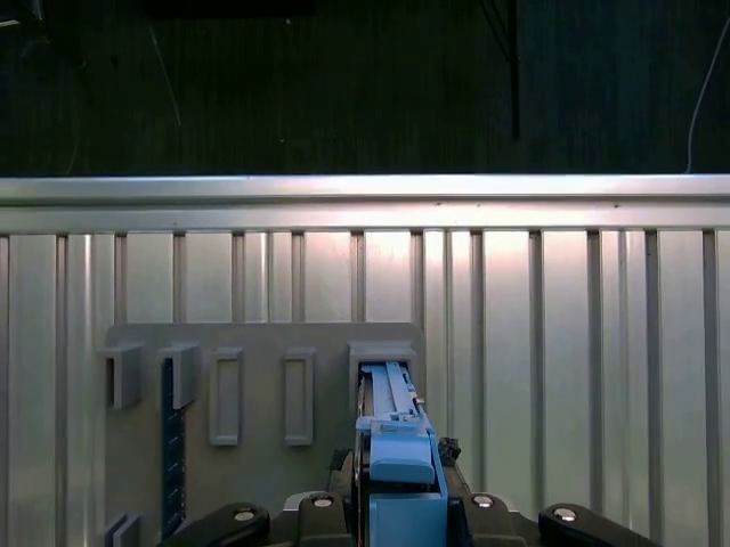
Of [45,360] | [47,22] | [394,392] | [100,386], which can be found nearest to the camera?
[394,392]

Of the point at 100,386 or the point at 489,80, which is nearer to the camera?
the point at 100,386

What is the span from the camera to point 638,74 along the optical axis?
3.746ft

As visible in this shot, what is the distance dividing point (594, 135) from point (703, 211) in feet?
3.146

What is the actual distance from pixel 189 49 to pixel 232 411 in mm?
1139

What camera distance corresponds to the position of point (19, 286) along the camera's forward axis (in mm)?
297

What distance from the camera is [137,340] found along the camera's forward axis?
11.39 inches

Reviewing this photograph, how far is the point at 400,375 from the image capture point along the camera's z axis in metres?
0.223

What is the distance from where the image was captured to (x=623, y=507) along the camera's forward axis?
0.300 m

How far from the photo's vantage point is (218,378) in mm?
281

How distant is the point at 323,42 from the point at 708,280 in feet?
3.535

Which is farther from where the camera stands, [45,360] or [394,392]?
[45,360]

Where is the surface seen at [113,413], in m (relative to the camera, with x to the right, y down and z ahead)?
(-0.163, 0.087, 0.290)

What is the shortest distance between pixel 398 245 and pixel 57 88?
123.9 centimetres

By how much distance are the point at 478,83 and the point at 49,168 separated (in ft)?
3.614

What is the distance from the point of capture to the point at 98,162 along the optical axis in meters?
1.126

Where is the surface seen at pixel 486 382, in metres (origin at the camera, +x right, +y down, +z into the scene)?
(0.081, 0.069, 0.300)

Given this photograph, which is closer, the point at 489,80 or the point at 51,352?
the point at 51,352

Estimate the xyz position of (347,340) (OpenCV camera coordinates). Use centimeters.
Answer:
(-1.2, 3.9, 29.0)

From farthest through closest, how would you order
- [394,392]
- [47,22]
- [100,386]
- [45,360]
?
1. [47,22]
2. [45,360]
3. [100,386]
4. [394,392]

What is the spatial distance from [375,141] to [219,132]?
1.292ft

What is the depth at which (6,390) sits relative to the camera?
29.7 centimetres

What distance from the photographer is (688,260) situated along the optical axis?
0.992 ft
